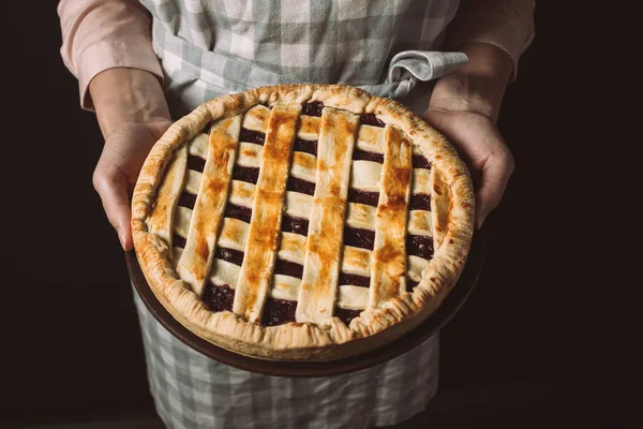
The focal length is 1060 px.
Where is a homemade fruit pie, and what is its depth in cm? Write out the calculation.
Location: (302, 220)
Edges: (132, 223), (469, 217)
Size in the image = sqrt((469 - 132)^2 + (223 - 217)^2) = 337 px
True size: about 26.9 cm
Depth = focal length * true size / size in the image = 1060 * 26.9 / 337 = 84.6 cm
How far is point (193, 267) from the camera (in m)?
0.816
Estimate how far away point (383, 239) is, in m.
0.834
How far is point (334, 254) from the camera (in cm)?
82.6
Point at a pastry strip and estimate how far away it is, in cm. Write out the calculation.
Location: (267, 213)
Edges: (248, 319), (286, 106)
Size in the image = sqrt((286 - 248)^2 + (319 - 106)^2) = 216 px
True size: about 17.1 cm
Depth = focal length * true size / size in the image = 1060 * 17.1 / 216 = 83.9 cm
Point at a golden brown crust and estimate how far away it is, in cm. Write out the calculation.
Location: (328, 329)
Edges: (135, 246), (469, 226)
Size in the image = sqrt((469 - 135)^2 + (246 - 226)^2) = 335 px
True size: about 25.9 cm
Depth = focal length * true size / size in the image = 1060 * 25.9 / 335 = 82.0 cm
